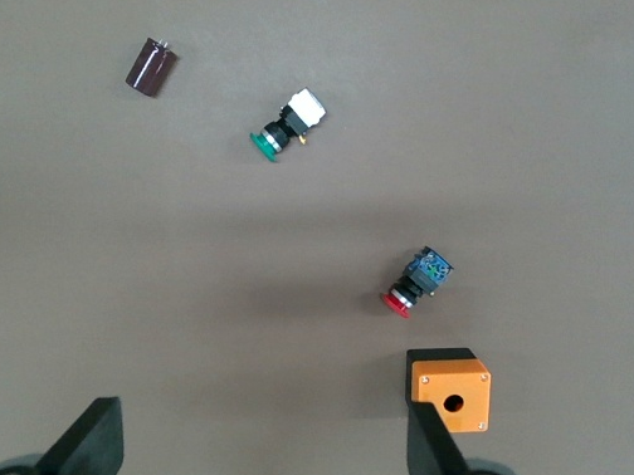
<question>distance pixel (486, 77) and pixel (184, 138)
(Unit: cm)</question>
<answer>The vector from pixel (486, 77) to pixel (184, 138) has a length of 32.8 centimetres.</answer>
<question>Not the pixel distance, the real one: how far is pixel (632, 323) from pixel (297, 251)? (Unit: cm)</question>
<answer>Pixel (632, 323) and pixel (297, 251) sit about 40.7 centimetres from each other.</answer>
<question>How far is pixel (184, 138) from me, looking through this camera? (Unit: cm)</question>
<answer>Seen from the camera, pixel (184, 138) lies at a depth of 51.9 centimetres.</answer>
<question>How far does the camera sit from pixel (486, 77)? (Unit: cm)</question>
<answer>Measured from the camera, pixel (486, 77) is 51.7 centimetres away.</answer>
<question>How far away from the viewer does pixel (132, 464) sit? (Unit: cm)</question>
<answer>The distance from the camera to pixel (132, 464) comes out to 60.1 centimetres.</answer>
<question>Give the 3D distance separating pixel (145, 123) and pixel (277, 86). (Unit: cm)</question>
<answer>Measured in 3D, the distance from pixel (145, 123) to pixel (277, 86) is 14.7 centimetres.</answer>
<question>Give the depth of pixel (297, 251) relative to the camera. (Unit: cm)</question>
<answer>Relative to the camera, pixel (297, 251) sits at a depth of 55.1 centimetres.</answer>
